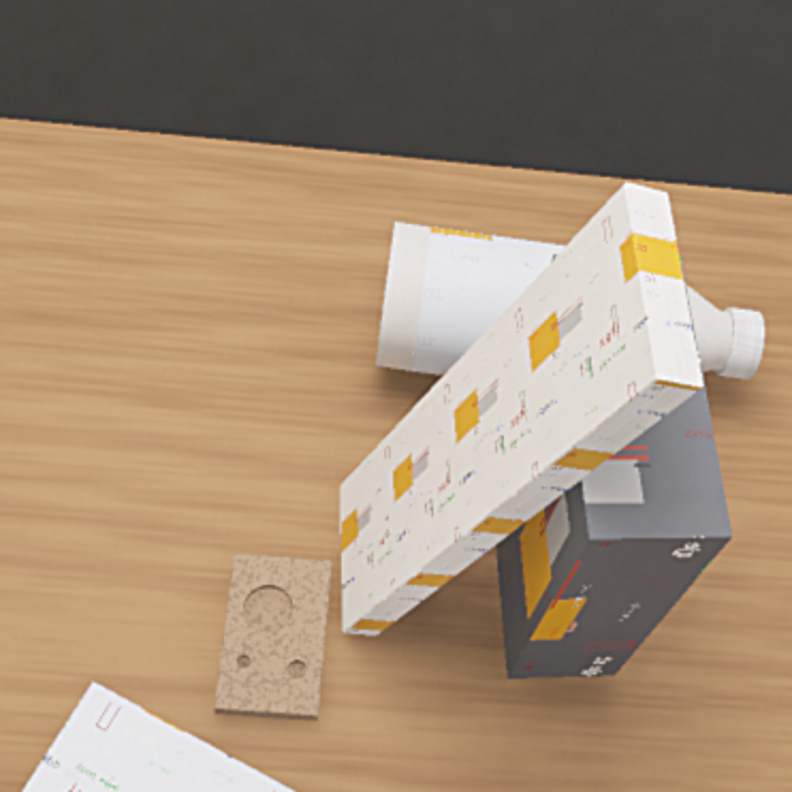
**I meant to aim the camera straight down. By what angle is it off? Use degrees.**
28

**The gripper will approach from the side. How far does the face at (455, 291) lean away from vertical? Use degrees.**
67

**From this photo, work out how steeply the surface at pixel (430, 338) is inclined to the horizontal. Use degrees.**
63

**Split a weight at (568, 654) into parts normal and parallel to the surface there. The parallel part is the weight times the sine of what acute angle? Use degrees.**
90

